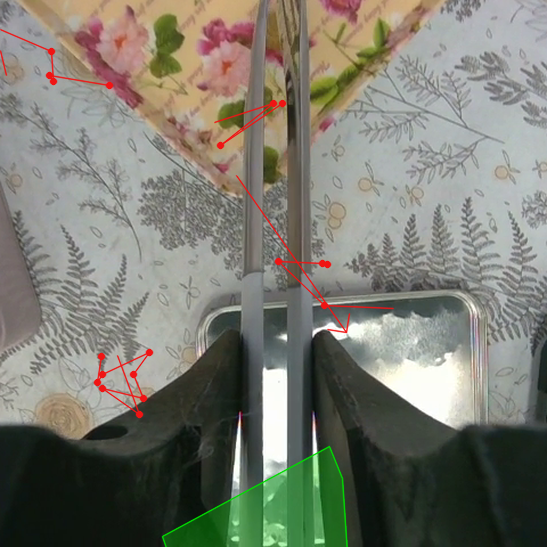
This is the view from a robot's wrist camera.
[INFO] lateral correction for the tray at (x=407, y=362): Right.
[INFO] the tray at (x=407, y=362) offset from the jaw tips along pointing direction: 8.5 centimeters.
